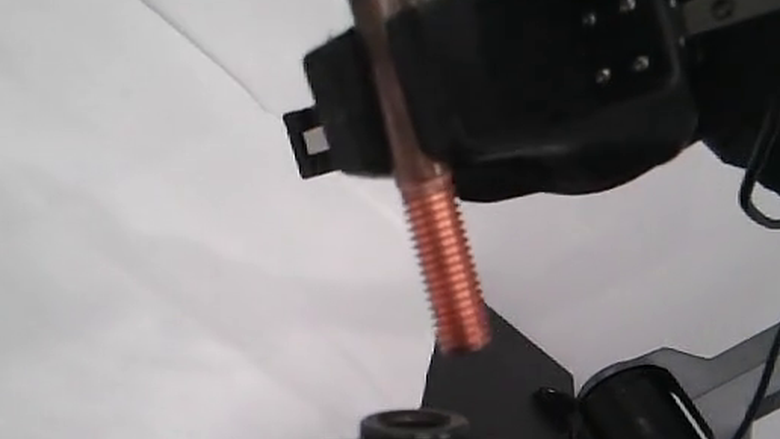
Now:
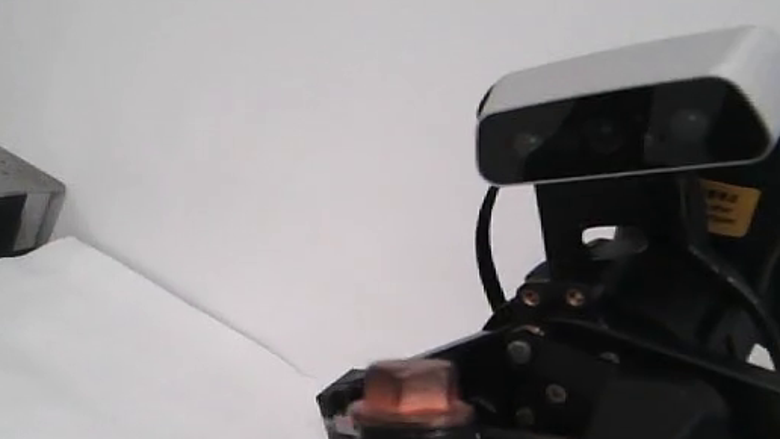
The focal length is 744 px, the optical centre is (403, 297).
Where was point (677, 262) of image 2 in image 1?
moved
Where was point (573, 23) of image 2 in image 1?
out of view
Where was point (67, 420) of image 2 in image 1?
[7, 92]
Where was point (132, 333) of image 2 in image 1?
[83, 18]
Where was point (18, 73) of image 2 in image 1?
out of view
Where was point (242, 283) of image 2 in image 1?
out of view
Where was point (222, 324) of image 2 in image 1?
[185, 35]
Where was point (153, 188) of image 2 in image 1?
out of view
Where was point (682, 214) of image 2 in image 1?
moved
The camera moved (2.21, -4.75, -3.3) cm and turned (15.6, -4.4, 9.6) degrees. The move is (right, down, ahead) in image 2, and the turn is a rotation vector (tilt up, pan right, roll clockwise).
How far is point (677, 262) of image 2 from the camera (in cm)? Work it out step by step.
Match in image 1: it moved, so can't triangulate
Depth by eye ≈ 19.0 cm
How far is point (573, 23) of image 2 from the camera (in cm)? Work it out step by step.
Match in image 1: out of view, so can't triangulate
Depth by eye ≈ 72.2 cm
